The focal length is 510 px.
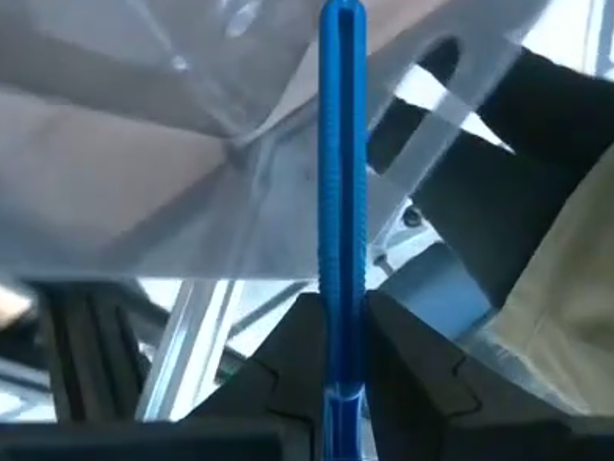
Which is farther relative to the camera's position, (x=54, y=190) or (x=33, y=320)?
(x=33, y=320)

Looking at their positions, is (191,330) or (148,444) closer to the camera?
(148,444)

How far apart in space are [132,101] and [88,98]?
0.055ft

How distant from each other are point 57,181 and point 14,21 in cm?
6.9

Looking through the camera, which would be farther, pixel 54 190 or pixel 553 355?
pixel 553 355

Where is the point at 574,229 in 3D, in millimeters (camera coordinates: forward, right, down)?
(453, 238, -1)

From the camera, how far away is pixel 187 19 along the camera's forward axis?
0.188 meters

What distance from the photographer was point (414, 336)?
0.270 ft

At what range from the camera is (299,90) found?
238 mm

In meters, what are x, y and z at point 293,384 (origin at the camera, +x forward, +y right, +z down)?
(0.066, -0.002, 0.020)

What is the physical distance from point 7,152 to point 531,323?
0.427 metres

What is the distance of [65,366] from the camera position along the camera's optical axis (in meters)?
0.209

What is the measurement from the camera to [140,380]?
21.0cm

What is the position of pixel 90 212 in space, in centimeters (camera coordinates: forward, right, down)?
(22.8, -9.9, -0.8)

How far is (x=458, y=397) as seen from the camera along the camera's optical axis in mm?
63

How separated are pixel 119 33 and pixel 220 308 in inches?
4.52

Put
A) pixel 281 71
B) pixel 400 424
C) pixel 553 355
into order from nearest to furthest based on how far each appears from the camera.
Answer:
1. pixel 400 424
2. pixel 281 71
3. pixel 553 355

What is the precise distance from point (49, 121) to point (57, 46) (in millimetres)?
30

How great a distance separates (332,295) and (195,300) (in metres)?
0.133

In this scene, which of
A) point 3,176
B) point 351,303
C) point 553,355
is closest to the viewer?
point 351,303

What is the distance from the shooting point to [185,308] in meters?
0.215

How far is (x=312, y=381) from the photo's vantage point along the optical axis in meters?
0.067

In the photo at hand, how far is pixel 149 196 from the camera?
0.784 feet
